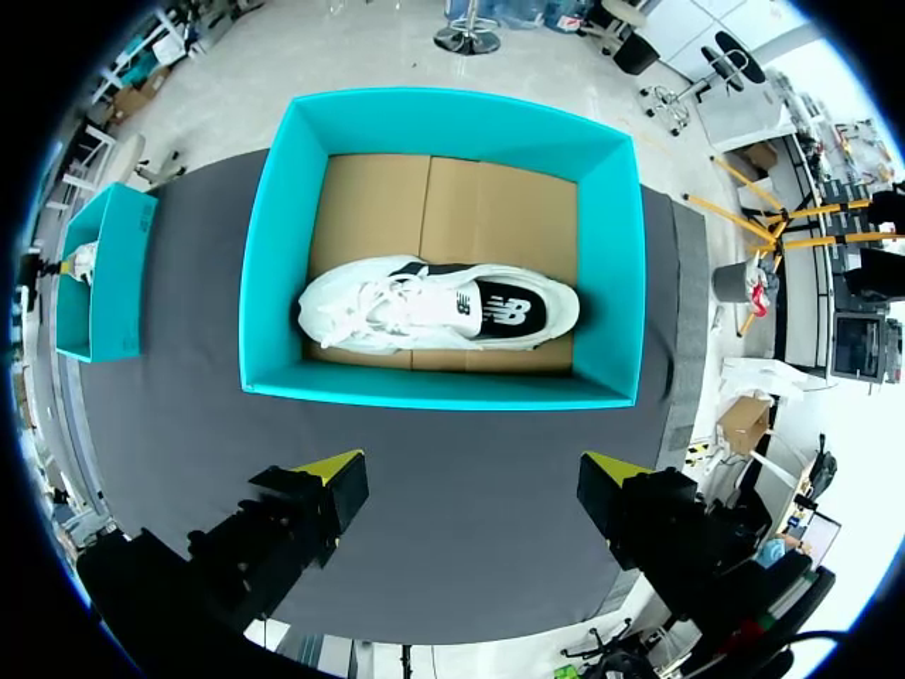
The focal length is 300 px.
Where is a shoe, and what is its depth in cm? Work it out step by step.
Pixel: (382, 304)
Edge pixels: (439, 265), (439, 348)
Size in pixels = 348 − 265 = 83 px
Physical size ≈ 7.9 cm
Depth = focal length × physical size / size in pixels = 300 × 7.9 / 83 = 28.6 cm
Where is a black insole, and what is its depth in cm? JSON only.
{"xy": [514, 310], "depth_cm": 31.8}
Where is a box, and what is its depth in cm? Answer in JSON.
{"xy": [467, 126], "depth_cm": 26.3}
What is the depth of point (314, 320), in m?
0.28
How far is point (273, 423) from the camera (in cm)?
33.6
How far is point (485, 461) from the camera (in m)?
0.39
